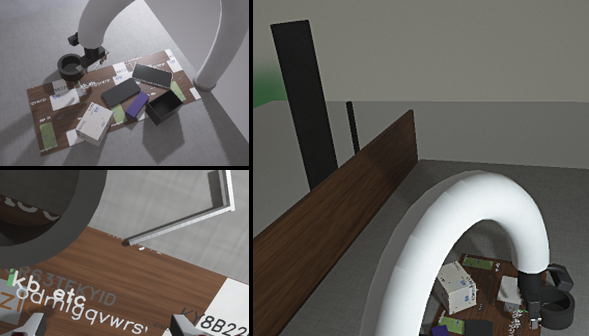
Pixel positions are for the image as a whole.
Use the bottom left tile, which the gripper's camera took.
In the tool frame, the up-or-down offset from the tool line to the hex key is 1.7 in up.
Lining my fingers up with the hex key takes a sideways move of 2.3 in right.
